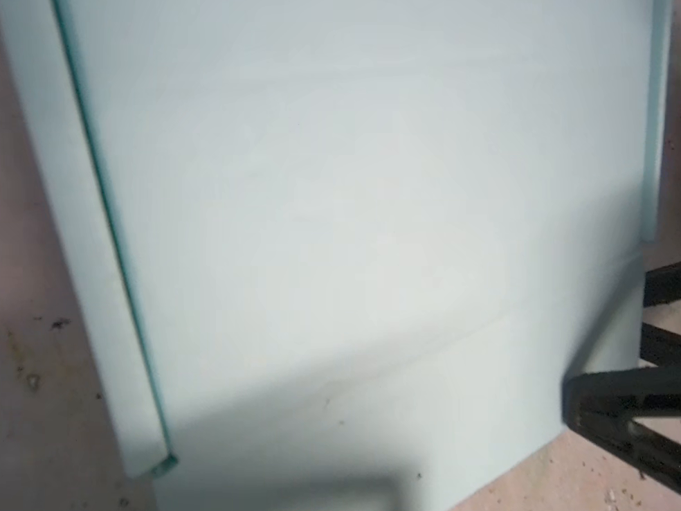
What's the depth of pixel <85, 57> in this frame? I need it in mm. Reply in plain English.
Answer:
The depth of pixel <85, 57> is 61 mm.
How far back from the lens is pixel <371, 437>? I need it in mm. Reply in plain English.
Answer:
Pixel <371, 437> is at a depth of 97 mm.
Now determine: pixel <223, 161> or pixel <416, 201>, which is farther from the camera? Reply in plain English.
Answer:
Of pixel <223, 161> and pixel <416, 201>, the one sitting further away is pixel <416, 201>.
